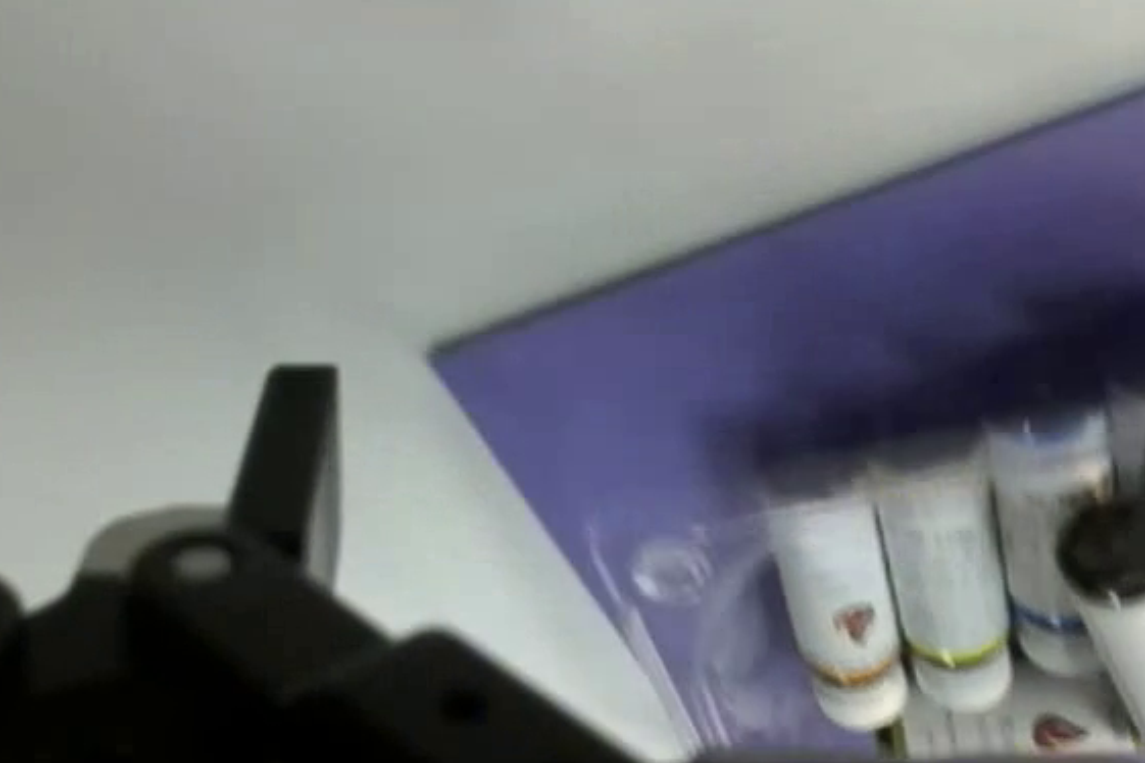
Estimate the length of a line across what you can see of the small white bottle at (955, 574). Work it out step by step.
Real span ≈ 2.2 cm
Edges: (895, 584), (1000, 567)
Span in pixels = √((1000 − 895)² + (584 − 567)²) = 106 px
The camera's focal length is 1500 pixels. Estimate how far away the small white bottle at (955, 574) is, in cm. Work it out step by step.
Distance from the camera = focal length × real span ÷ span in pixels = 1500 × 2.2 ÷ 106 = 31.1 cm
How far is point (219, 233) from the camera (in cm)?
32.9
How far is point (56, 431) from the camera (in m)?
0.373
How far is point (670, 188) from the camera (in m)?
0.305
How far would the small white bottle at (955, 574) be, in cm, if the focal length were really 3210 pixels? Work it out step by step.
Distance from the camera = focal length × real span ÷ span in pixels = 3210 × 2.2 ÷ 106 = 66.6 cm
